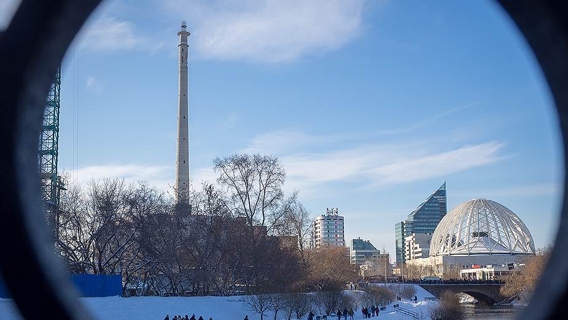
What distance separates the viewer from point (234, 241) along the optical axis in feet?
142

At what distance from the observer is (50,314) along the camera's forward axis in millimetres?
2546

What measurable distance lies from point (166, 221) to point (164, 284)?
536 cm

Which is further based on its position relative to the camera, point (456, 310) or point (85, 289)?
point (456, 310)

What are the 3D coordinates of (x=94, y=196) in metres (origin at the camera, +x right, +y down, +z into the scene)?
(-12.38, 2.38, 40.25)

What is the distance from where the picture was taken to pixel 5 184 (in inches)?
101

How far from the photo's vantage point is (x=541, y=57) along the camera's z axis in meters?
2.60

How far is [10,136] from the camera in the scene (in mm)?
2611

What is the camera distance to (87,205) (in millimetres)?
40253

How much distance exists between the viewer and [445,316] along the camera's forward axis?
180 feet

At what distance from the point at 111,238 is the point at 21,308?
3913 centimetres

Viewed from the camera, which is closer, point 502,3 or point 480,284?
point 502,3

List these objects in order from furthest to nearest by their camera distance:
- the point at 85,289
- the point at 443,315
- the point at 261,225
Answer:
the point at 443,315
the point at 261,225
the point at 85,289

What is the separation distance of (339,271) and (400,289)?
71.6ft

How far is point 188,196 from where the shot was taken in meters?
46.4

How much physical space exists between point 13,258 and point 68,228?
129 feet

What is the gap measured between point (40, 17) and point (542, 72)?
216 cm

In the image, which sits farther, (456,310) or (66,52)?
(456,310)

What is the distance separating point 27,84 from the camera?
8.64 feet

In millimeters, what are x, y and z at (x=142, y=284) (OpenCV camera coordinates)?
(-11115, 9696, 48331)

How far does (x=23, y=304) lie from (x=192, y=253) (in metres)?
41.5

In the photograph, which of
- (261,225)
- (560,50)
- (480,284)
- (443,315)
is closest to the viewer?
(560,50)

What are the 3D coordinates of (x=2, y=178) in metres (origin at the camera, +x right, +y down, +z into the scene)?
(-1.17, 0.08, 2.57)
